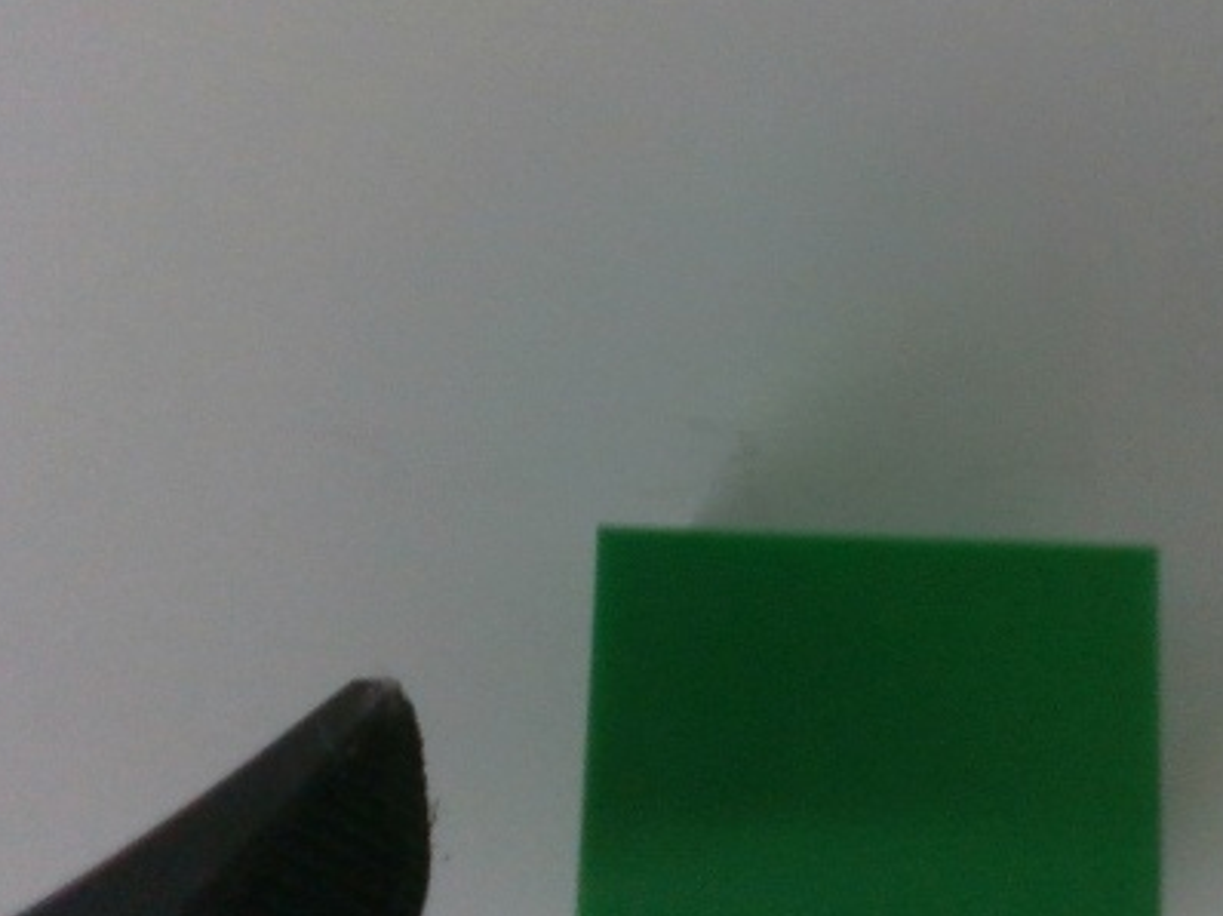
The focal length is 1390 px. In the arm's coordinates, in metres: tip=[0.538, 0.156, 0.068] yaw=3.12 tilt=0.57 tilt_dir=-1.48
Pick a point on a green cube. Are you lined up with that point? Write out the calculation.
Green cube: pixel (871, 745)
Spot straight below the gripper: (838, 786)
Offset right in the picture ~ 0.003 m
Offset up in the picture ~ 0.003 m
Picture right, in the arm's axes = (cos(yaw), sin(yaw)) = (cos(3.12), sin(3.12)) = (-1.000, 0.022)
Picture up, in the arm's axes = (-sin(yaw), cos(yaw)) = (-0.022, -1.000)
Move = offset right * picture right + offset up * picture up = 0.003 * (-1.000, 0.022) + 0.003 * (-0.022, -1.000) = (-0.003, -0.003) m
Target = tip + move = (0.538, 0.156) + (-0.003, -0.003) = (0.535, 0.153) m
Length of the move = sqrt((-0.003)**2 + (-0.003)**2) = 0.004 m
Lined up (within 0.02 m)? 0.004 < 0.02, so yes
